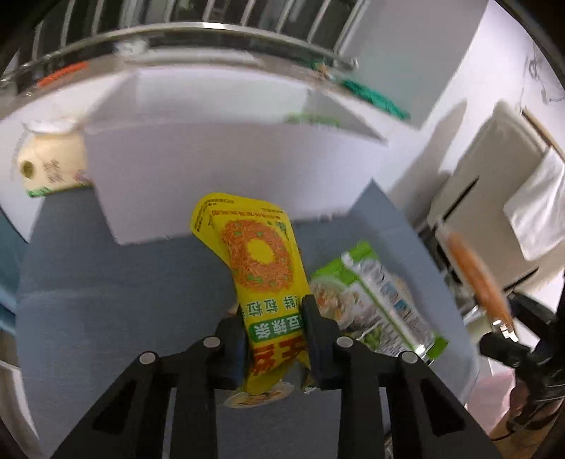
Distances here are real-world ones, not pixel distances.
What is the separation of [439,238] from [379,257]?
712mm

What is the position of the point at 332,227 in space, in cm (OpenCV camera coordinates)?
(6.8, -2.2, 26.6)

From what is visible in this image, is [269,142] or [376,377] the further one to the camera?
[269,142]

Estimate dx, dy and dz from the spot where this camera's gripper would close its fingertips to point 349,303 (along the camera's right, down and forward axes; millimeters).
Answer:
(58, 13, 38)

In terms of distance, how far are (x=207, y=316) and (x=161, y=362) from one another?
0.091 metres

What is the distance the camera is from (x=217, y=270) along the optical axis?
0.184 m

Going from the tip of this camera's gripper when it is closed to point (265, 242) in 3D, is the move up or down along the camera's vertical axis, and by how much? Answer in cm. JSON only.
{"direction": "up", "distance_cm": 3.6}

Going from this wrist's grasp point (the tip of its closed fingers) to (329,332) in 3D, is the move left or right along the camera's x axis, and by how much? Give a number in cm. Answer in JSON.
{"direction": "right", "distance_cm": 2.2}

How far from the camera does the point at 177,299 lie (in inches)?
6.20

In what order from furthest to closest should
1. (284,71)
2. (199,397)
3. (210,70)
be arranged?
(284,71) → (210,70) → (199,397)

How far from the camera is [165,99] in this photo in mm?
226

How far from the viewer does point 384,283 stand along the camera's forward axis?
18.3cm

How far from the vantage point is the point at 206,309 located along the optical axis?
16.1 centimetres

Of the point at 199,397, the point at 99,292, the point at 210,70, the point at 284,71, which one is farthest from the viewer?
the point at 284,71

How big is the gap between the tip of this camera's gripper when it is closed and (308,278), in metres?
0.084

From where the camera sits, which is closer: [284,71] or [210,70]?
[210,70]

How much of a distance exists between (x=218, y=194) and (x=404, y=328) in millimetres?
180

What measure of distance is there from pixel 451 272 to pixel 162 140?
1337mm

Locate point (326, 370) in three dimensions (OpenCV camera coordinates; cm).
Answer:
(1.7, 4.6, 6.8)

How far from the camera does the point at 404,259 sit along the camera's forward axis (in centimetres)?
27.8

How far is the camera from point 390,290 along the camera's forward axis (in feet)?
0.582

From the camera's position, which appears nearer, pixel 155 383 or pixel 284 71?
pixel 155 383

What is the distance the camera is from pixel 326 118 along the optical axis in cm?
28.6

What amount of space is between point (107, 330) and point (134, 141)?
13.9cm

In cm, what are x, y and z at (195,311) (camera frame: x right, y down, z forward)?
(-6.5, 5.3, 15.7)

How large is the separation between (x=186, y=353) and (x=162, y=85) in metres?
0.317

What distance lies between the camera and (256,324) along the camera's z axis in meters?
0.092
